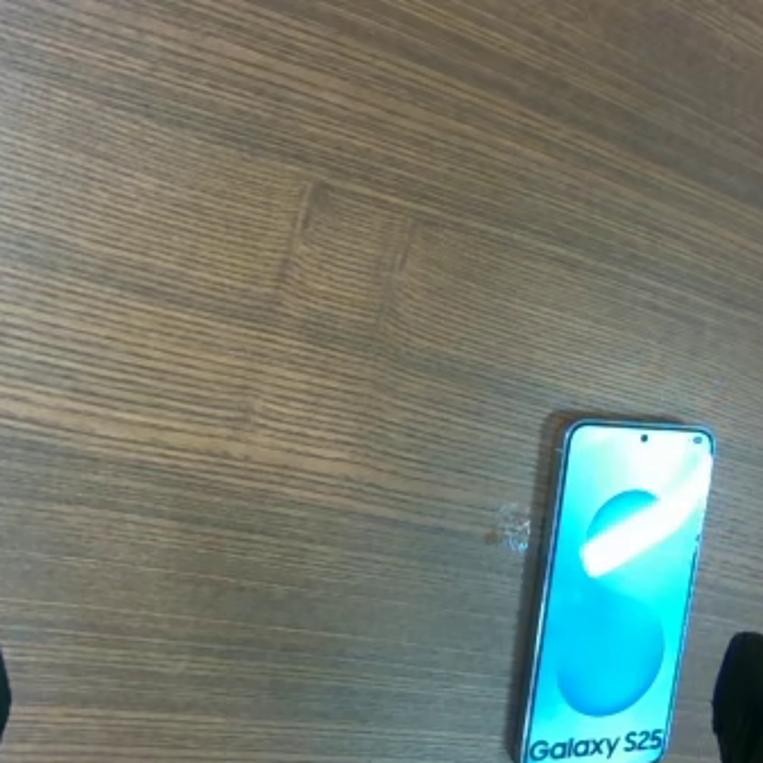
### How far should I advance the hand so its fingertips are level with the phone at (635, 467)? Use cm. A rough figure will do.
18 cm

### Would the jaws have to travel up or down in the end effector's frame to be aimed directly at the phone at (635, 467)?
Down

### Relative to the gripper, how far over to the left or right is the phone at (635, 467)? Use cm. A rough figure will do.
Right 10 cm

